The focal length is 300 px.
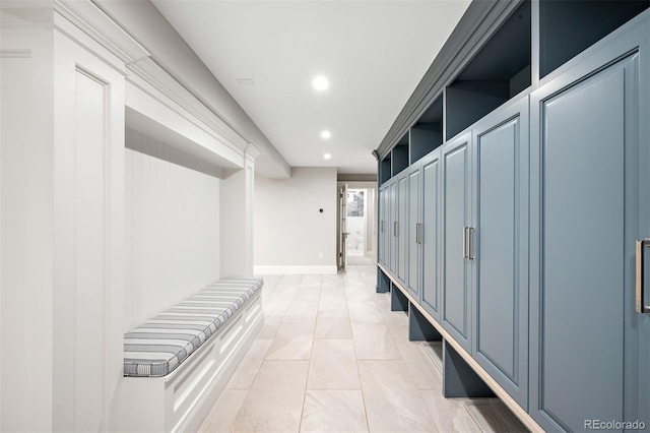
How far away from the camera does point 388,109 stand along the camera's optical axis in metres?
3.08

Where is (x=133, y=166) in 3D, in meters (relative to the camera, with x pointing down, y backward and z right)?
(-0.33, -1.96, -1.24)

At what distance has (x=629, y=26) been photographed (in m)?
0.77

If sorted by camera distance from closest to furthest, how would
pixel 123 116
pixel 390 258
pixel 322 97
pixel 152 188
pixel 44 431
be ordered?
pixel 44 431, pixel 123 116, pixel 152 188, pixel 322 97, pixel 390 258

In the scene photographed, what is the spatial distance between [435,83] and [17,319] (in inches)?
101

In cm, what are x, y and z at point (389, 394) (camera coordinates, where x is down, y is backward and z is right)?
(129, -219, 47)

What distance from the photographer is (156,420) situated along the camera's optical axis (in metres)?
1.50

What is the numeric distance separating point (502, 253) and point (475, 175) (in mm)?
455

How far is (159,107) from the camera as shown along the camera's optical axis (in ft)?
5.75

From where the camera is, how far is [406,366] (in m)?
2.62

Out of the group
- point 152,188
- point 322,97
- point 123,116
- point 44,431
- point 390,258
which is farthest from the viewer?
point 390,258

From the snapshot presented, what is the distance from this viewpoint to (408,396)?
2.16 metres

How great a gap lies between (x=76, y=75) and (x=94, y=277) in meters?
0.80

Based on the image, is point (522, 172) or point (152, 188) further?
point (152, 188)

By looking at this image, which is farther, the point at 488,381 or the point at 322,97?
the point at 322,97

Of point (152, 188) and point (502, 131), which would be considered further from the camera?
point (152, 188)

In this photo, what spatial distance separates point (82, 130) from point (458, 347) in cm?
217

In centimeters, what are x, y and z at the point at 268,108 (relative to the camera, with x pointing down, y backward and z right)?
(-109, -304, -57)

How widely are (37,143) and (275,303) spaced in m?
3.90

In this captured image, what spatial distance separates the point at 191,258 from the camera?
2750 millimetres

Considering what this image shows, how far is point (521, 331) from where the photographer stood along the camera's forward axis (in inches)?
47.7

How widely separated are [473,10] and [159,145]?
7.09ft

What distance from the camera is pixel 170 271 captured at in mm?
2373
